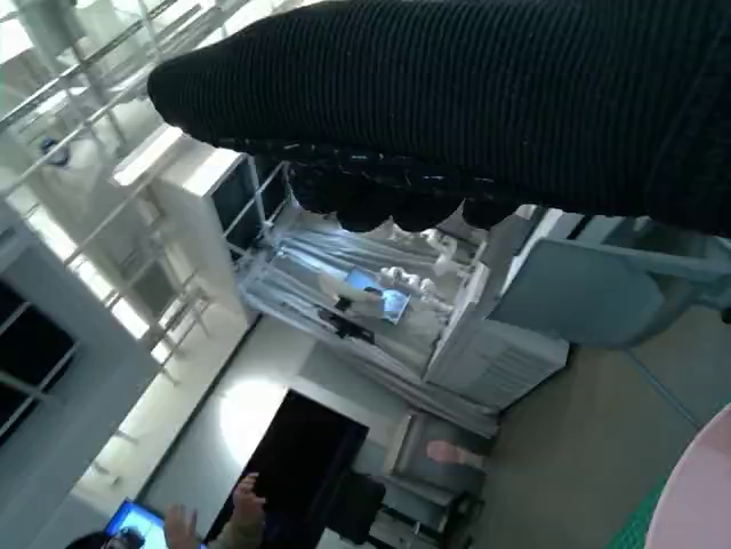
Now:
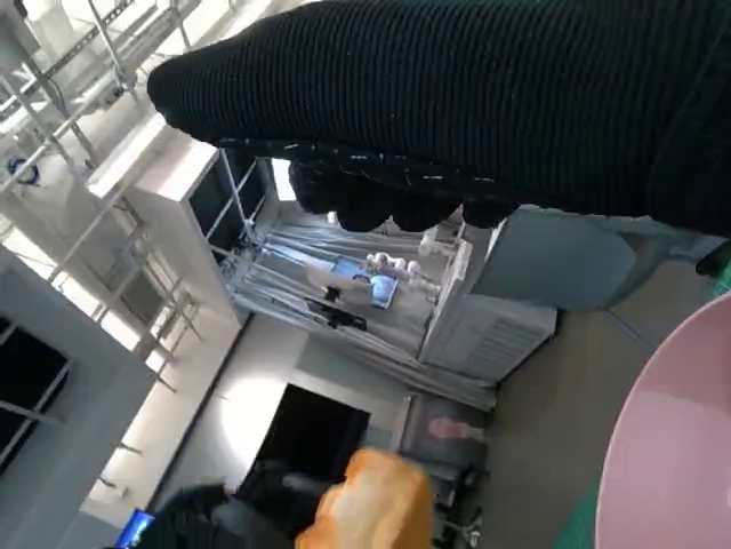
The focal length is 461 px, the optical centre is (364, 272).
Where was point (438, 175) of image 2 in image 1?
on the gripper
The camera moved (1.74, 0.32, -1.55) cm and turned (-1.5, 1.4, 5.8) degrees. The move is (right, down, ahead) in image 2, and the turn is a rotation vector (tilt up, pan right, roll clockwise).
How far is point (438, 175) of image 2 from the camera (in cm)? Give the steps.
Same point in image 1: it moves with the camera, so can't triangulate
Depth by eye: about 8.6 cm
